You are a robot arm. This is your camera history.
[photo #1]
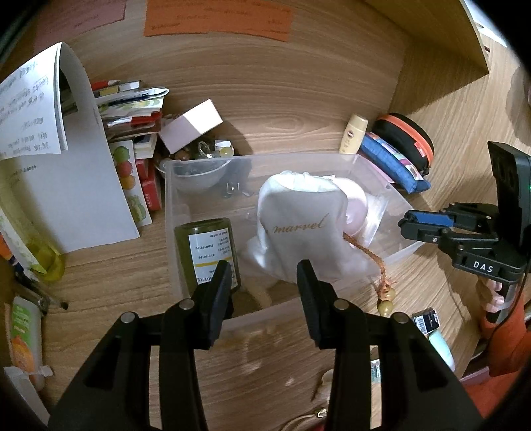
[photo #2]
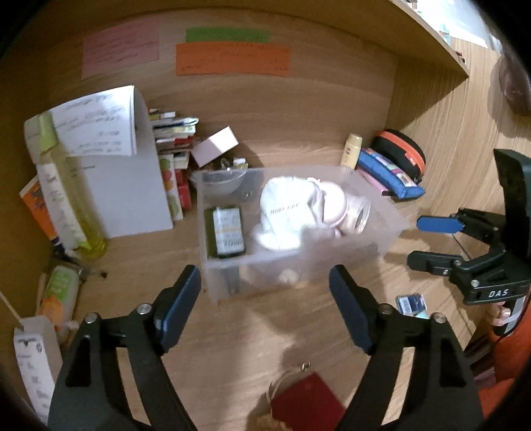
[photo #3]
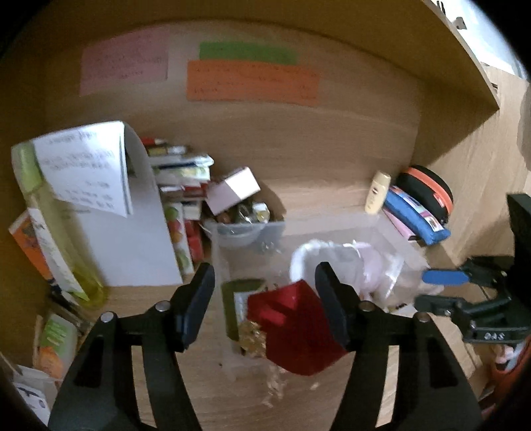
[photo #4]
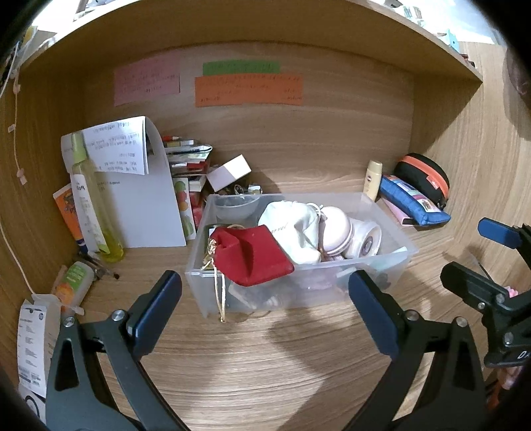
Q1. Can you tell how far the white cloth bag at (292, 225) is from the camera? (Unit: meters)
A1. 0.189

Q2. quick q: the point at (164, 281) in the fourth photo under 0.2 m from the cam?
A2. yep

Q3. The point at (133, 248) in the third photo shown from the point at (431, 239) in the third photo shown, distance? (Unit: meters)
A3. 0.477

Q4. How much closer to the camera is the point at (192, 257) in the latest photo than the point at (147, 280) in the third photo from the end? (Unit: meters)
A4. 0.031

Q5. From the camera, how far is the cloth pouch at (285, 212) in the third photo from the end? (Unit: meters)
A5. 0.199

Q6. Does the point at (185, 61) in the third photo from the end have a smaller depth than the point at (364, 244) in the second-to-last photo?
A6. nope

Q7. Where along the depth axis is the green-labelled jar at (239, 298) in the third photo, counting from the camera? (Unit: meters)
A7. 0.151

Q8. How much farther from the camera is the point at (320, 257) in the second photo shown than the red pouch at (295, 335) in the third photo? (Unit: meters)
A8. 0.084

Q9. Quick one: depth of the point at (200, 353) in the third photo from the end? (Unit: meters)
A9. 0.158

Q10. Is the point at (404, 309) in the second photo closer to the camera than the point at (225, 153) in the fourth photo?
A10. yep

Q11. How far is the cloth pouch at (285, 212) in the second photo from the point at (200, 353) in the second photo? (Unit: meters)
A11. 0.167

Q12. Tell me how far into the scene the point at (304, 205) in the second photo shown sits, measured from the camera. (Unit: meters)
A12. 0.188

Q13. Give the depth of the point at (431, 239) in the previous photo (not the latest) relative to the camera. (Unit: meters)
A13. 0.291

